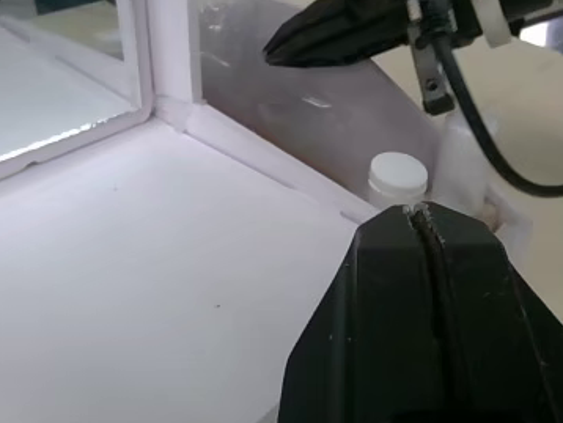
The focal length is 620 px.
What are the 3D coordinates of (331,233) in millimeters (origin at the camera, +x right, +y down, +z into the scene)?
(16, 7, 198)

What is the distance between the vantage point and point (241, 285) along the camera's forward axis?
178 millimetres

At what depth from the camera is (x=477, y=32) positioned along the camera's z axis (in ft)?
0.84

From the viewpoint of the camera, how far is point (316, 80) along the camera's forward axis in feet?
1.04

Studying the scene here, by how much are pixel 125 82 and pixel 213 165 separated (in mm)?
51

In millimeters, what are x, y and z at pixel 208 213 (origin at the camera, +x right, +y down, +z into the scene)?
(-23, 0, 206)

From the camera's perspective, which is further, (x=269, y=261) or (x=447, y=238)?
(x=269, y=261)

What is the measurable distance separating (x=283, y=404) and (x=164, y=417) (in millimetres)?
88

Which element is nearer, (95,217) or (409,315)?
(409,315)

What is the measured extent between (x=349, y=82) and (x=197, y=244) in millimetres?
149

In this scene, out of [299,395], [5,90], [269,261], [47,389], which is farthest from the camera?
[5,90]

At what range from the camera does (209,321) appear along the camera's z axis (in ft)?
0.55

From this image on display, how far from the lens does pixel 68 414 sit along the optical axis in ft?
0.47

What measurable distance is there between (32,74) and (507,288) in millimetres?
240

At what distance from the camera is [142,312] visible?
6.68 inches

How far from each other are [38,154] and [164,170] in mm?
43

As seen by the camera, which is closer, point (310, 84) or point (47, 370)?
point (47, 370)

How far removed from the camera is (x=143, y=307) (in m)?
0.17

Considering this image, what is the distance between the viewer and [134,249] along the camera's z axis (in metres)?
0.19

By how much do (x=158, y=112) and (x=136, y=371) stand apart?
122mm

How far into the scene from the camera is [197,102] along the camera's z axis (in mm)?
240

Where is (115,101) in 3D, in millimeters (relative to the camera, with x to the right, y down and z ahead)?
(-64, -43, 247)

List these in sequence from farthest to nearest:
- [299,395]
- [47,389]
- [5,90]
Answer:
1. [5,90]
2. [47,389]
3. [299,395]
